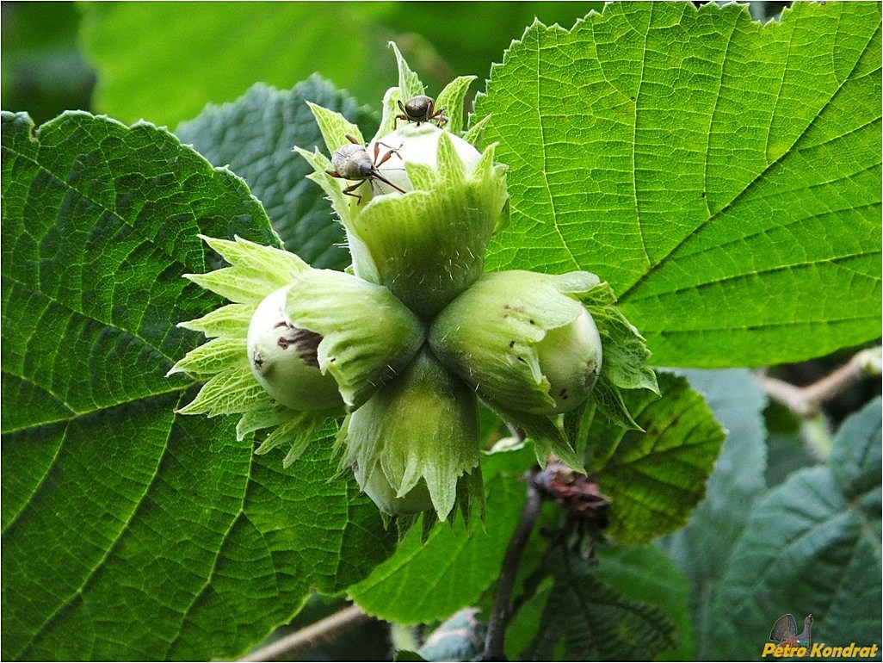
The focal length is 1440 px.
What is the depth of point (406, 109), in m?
0.189
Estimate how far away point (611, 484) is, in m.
0.266
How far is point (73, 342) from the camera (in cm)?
22.0
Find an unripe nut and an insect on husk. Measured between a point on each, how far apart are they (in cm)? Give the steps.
Unripe nut: at (287, 358), depth ≈ 17.7 cm
Insect on husk: at (361, 165), depth ≈ 18.0 cm
Difference across the image ≈ 2.6 cm
Depth difference = 18.0 - 17.7 = 0.3 cm
Distance = √(difference across the image² + depth difference²) = √(2.6² + 0.3²) = 2.6 cm
